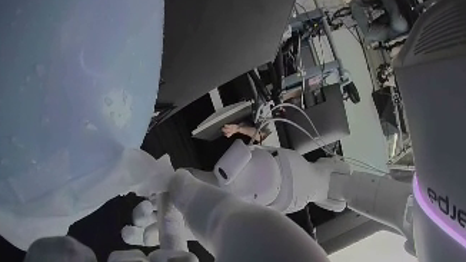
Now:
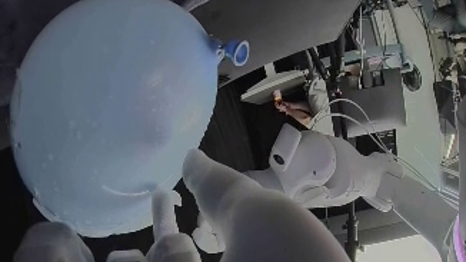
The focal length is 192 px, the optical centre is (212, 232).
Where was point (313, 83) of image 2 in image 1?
[259, 111]
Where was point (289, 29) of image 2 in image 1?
[227, 48]
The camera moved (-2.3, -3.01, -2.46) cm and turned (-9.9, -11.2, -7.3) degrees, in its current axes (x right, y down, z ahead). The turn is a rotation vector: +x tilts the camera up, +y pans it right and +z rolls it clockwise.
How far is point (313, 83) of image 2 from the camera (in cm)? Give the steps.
In image 1: (259, 111)
Lens distortion: too large to triangulate
Estimated depth: about 111.5 cm
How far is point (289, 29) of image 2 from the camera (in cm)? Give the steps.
In image 1: (227, 48)
Lens distortion: too large to triangulate
Estimated depth: about 31.5 cm
